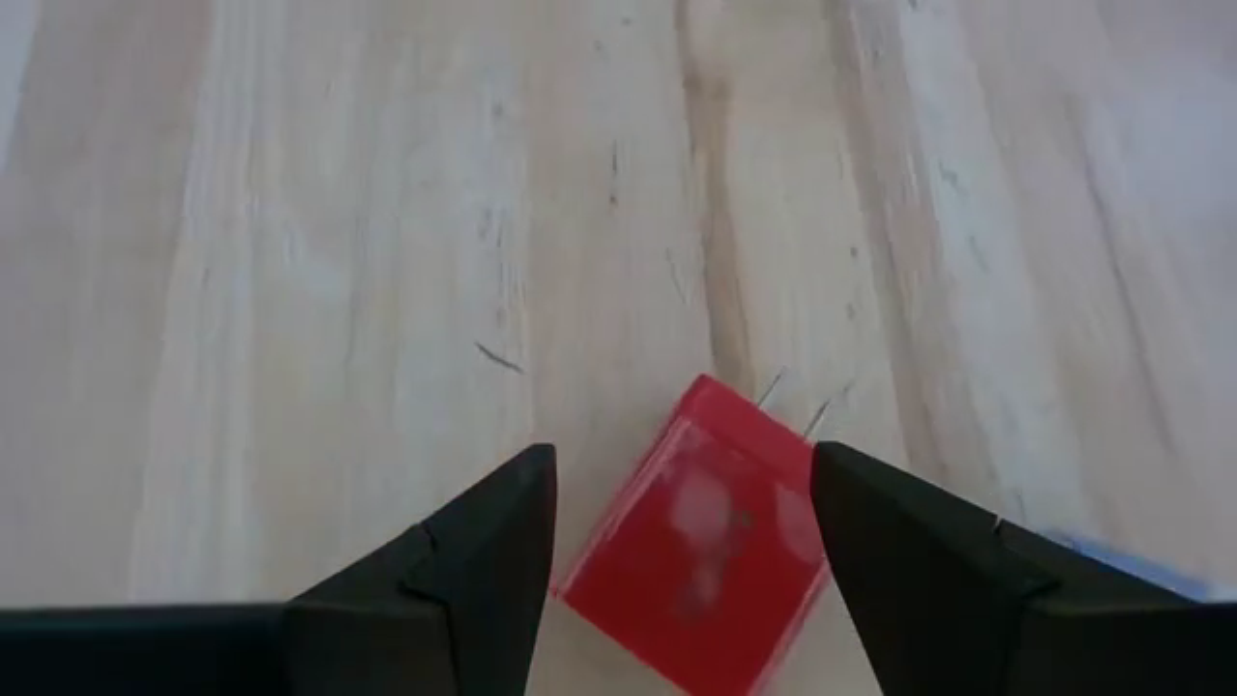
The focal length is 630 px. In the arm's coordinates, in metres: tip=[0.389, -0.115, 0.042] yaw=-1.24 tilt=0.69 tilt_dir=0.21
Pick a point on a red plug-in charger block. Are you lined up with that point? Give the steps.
Red plug-in charger block: pixel (706, 542)
Spot straight below the gripper: (665, 479)
Gap right in the picture: about 0.008 m
Gap up in the picture: about -0.012 m
Picture right, in the arm's axes = (cos(yaw), sin(yaw)) = (cos(-1.24), sin(-1.24)) = (0.325, -0.946)
Picture up, in the arm's axes = (-sin(yaw), cos(yaw)) = (0.946, 0.325)
Move = gap right * picture right + gap up * picture up = 0.008 * (0.325, -0.946) + (-0.012) * (0.946, 0.325) = (-0.009, -0.011) m
Goal = tip + move = (0.389, -0.115) + (-0.009, -0.011) = (0.380, -0.126) m
Length of the move = sqrt((-0.009)^2 + (-0.011)^2) = 0.014 m
Lined up (within 0.02 m)? 0.014 < 0.02, so yes
